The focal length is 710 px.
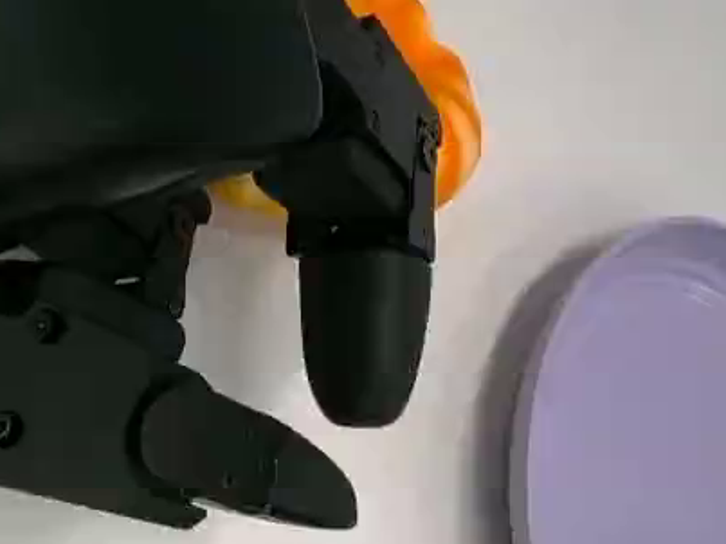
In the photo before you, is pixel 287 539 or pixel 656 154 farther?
pixel 656 154

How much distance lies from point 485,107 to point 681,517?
6.47 inches

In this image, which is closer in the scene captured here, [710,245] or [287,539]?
[287,539]

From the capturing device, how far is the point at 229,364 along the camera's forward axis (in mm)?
188

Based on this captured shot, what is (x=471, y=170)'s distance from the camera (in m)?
0.216

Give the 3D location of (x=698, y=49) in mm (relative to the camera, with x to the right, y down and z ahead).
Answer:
(148, -99, 326)

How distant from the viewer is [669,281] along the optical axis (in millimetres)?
267

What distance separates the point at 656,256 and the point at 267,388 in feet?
0.495

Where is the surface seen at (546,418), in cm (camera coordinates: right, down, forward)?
(5.9, 4.8, 22.9)

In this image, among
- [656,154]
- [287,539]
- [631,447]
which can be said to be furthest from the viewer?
[656,154]

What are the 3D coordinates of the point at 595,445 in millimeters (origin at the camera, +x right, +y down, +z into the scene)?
(78, 59, 240)

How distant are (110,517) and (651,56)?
27.5 cm

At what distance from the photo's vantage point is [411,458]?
0.211m

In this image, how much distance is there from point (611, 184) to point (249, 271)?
0.155 meters

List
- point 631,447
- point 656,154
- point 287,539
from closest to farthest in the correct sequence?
point 287,539 → point 631,447 → point 656,154

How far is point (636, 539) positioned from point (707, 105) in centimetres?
19.2

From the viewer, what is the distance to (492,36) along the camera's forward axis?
0.864 ft

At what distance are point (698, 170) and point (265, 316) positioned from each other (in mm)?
210

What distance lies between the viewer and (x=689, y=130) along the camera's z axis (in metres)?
0.311

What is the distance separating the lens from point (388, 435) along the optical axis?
0.208m

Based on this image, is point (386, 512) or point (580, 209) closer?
point (386, 512)

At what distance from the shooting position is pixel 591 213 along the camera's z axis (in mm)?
271

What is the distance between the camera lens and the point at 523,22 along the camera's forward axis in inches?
10.74
